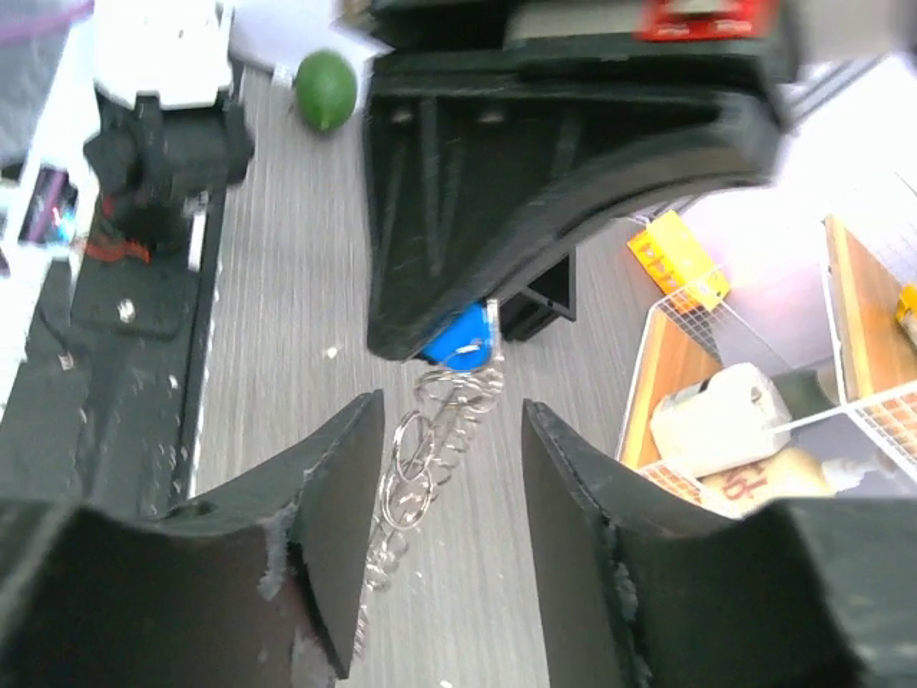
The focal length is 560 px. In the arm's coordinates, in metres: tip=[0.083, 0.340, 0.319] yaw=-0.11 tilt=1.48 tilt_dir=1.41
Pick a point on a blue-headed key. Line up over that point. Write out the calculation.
Blue-headed key: at (459, 341)
Spot straight below the gripper: (228, 591)
Error right in the image ≈ 0.004 m
Error up in the image ≈ 0.026 m
Image right, in the arm's axes = (cos(yaw), sin(yaw)) = (cos(-0.11), sin(-0.11)) = (0.994, -0.110)
Image up, in the arm's axes = (-sin(yaw), cos(yaw)) = (0.110, 0.994)
Move = error right * image right + error up * image up = 0.004 * (0.994, -0.110) + 0.026 * (0.110, 0.994) = (0.007, 0.025) m
Target = tip + move = (0.083, 0.340) + (0.007, 0.025) = (0.090, 0.365) m
Length of the move = sqrt(0.007^2 + 0.025^2) = 0.026 m
Lined up to begin with (within 0.02 m)? 0.026 >= 0.02, so no
